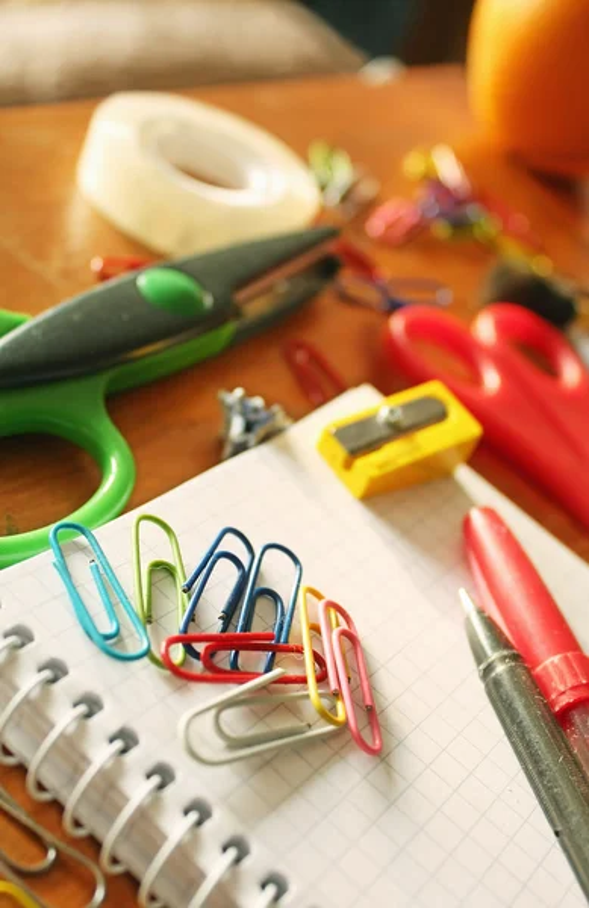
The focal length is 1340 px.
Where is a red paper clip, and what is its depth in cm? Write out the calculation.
Location: (232, 645)
Edges: (162, 654), (324, 662)
Span in the image = sqrt((324 - 162)^2 + (662 - 654)^2) = 162 px
True span: about 2.6 cm
Distance from the camera = focal length * true span / span in the image = 1340 * 2.6 / 162 = 21.5 cm
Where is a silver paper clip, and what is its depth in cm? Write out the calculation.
Location: (252, 739)
Edges: (180, 737), (333, 698)
Span in the image = sqrt((333 - 180)^2 + (737 - 698)^2) = 158 px
True span: about 2.4 cm
Distance from the camera = focal length * true span / span in the image = 1340 * 2.4 / 158 = 20.4 cm
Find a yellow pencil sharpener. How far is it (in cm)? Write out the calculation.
Location: (400, 441)
Edges: (327, 462), (474, 419)
Span in the image = sqrt((474 - 327)^2 + (462 - 419)^2) = 153 px
True span: about 2.9 cm
Distance from the camera = focal length * true span / span in the image = 1340 * 2.9 / 153 = 25.4 cm
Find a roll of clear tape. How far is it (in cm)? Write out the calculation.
Location: (190, 174)
Edges: (84, 147), (317, 205)
Span in the image = sqrt((317 - 84)^2 + (205 - 147)^2) = 240 px
True span: about 5.5 cm
Distance from the camera = focal length * true span / span in the image = 1340 * 5.5 / 240 = 30.7 cm
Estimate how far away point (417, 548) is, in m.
0.249
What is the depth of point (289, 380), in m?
0.285
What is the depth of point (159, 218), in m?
0.298
